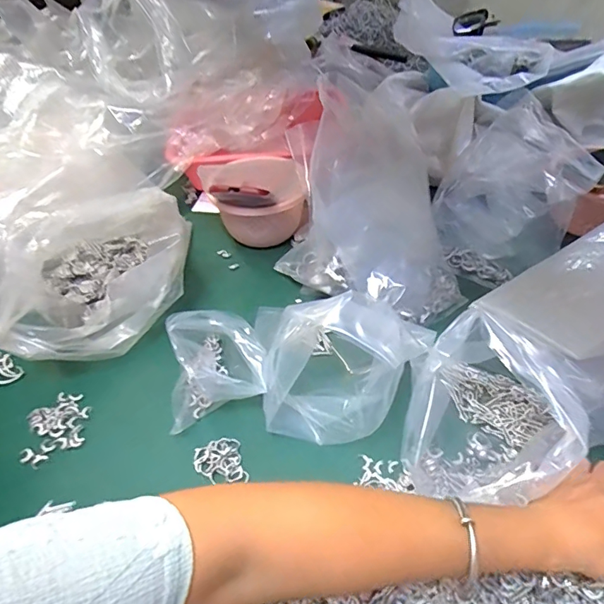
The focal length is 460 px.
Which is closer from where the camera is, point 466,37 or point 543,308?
point 543,308

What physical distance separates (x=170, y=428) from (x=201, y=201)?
0.45 m

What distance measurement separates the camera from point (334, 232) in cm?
54.6

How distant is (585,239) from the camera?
51.2 centimetres

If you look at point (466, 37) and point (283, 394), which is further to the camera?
point (466, 37)

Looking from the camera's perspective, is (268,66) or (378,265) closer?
(378,265)

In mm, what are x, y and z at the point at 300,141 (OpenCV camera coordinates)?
(-2, -223, 642)

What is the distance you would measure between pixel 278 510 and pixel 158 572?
0.07 meters

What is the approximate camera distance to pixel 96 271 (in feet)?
2.03

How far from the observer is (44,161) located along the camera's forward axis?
0.63m

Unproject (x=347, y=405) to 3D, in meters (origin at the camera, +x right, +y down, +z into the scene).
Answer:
(0.045, 0.104, 0.465)

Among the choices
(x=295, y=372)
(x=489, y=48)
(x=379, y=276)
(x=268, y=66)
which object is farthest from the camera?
(x=268, y=66)

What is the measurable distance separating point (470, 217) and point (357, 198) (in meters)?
0.22

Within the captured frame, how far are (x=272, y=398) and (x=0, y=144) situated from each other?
1.633 ft

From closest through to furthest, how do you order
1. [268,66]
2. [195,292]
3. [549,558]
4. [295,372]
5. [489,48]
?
1. [549,558]
2. [295,372]
3. [195,292]
4. [489,48]
5. [268,66]

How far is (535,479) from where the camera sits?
13.12 inches

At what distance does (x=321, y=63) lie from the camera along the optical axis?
94.9 centimetres

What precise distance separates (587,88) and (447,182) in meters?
0.28

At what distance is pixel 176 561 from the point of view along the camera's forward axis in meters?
0.23

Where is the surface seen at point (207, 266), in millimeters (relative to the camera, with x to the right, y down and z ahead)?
(-138, -51, 678)

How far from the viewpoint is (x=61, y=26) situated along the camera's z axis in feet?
3.23

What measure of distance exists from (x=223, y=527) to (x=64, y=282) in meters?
0.49

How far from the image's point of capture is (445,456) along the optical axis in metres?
0.45
